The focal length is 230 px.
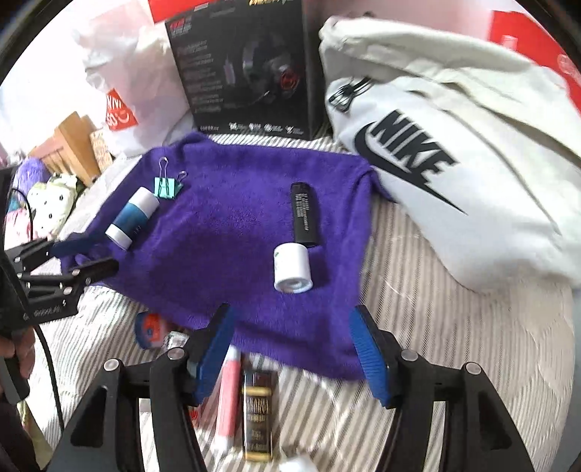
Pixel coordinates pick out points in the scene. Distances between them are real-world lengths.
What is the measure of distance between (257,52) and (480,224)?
1.016 ft

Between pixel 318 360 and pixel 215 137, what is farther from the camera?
pixel 215 137

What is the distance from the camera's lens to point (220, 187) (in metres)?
0.277

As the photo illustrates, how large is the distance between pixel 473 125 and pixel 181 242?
0.979ft

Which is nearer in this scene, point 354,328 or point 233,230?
point 354,328

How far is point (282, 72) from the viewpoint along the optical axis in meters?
0.248

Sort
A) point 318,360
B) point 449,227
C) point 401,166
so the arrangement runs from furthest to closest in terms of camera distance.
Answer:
point 401,166
point 449,227
point 318,360

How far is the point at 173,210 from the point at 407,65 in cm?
31.2

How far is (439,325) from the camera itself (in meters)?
0.163

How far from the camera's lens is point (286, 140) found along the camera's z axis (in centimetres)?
33.7

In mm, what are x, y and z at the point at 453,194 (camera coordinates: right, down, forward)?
(128, -35, 149)

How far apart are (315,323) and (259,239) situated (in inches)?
3.87

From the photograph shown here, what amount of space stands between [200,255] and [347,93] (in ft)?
0.817

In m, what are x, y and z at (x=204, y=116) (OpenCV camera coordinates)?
(-0.148, -0.207, 0.343)

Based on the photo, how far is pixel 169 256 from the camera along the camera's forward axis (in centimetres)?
22.4

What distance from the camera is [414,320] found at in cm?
17.0

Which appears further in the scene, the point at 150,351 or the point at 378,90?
the point at 378,90

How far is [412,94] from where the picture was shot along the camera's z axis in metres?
0.171

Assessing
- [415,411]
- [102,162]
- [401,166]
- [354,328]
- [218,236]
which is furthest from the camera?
[102,162]

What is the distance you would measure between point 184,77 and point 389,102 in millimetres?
307

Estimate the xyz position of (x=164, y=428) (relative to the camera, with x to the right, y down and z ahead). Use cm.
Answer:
(-3.3, 4.8, 3.7)

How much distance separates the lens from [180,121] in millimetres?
349

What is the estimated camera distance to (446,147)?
14.5cm
